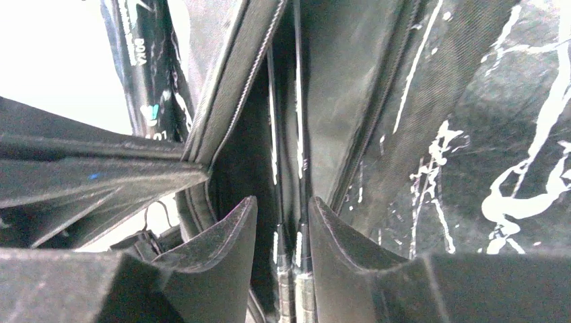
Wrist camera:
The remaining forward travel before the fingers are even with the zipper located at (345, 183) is 3.6 cm.
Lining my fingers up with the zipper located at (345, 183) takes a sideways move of 4.2 cm to the right.
